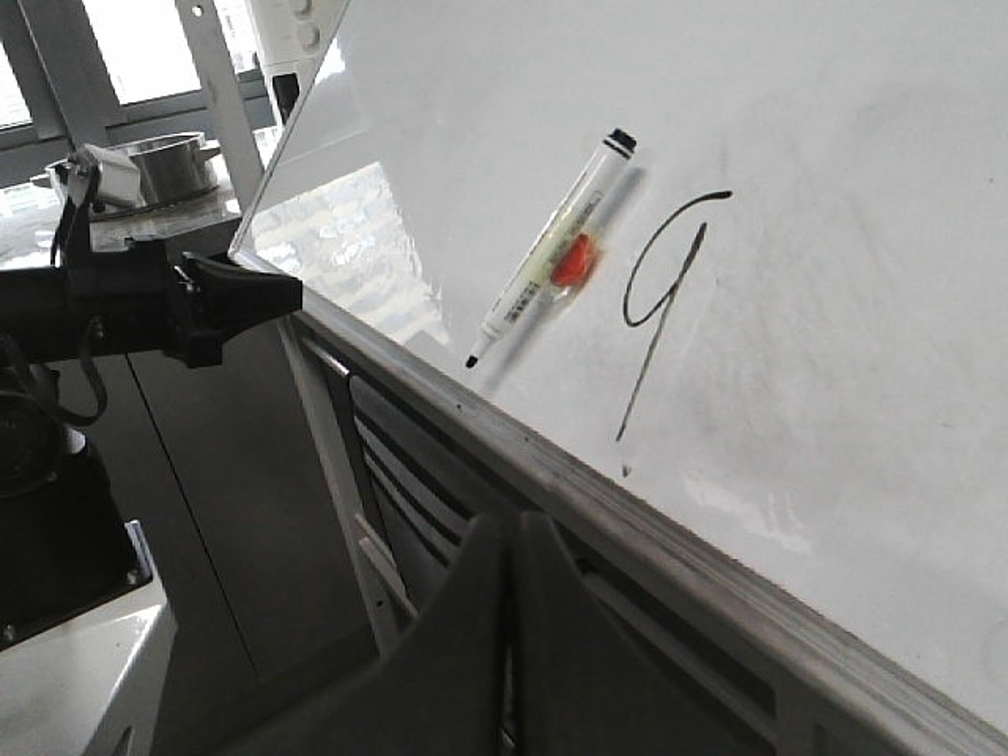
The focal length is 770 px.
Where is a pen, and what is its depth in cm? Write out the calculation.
Pixel: (607, 164)
Endpoints: (472, 366), (627, 134)
Span in pixels = √((627 - 472)² + (366 - 134)²) = 279 px
True span ≈ 14.0 cm
Depth = focal length × true span / span in pixels = 770 × 14.0 / 279 = 38.6 cm
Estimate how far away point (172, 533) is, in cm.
117.0
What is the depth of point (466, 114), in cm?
53.5
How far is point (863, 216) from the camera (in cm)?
27.8
